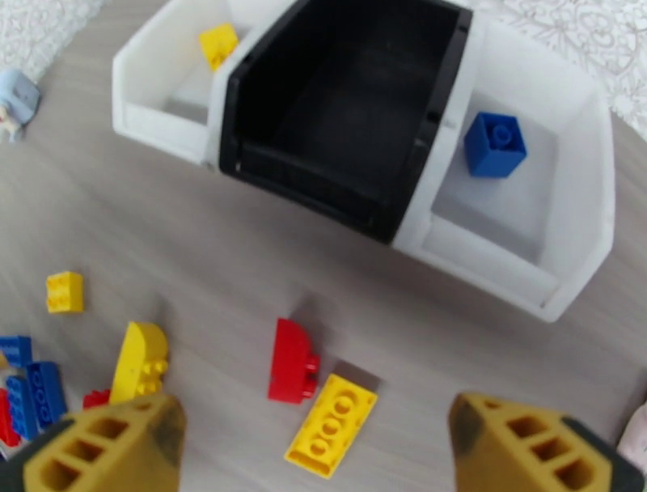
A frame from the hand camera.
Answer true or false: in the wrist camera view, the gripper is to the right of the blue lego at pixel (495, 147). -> False
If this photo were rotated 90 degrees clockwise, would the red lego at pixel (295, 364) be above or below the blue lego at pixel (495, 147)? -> Above
